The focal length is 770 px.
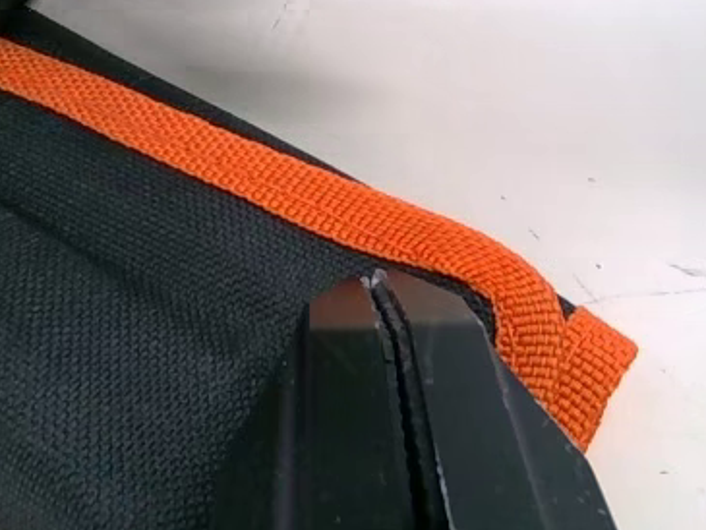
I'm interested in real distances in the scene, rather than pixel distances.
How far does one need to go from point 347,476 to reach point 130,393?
0.130ft

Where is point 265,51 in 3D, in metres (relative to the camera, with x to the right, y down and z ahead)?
(-0.016, -0.040, 0.141)

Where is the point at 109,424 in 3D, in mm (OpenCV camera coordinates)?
(-29, 19, 89)

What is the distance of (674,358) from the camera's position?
111mm

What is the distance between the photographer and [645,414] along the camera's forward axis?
0.350 feet

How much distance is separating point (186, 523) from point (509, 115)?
0.087 metres

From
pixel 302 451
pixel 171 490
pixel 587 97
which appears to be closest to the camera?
pixel 302 451

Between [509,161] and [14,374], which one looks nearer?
[14,374]

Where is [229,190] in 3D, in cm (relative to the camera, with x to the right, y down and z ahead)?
(-1.8, -1.1, 11.1)

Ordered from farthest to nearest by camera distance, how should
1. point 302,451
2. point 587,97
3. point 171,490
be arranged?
1. point 587,97
2. point 171,490
3. point 302,451

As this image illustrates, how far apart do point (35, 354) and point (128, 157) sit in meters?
0.034

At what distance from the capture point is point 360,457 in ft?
0.206

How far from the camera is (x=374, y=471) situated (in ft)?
0.203

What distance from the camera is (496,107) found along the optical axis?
135 millimetres

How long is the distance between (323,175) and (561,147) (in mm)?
44

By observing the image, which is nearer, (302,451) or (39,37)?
(302,451)

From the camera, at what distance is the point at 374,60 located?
14.0 centimetres

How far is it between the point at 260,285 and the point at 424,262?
0.023 metres

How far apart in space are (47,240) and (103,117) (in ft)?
0.079

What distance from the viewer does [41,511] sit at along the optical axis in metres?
0.086

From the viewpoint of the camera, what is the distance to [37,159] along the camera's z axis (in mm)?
112

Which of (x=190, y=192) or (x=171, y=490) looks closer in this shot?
(x=171, y=490)

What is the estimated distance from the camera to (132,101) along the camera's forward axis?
0.117 metres
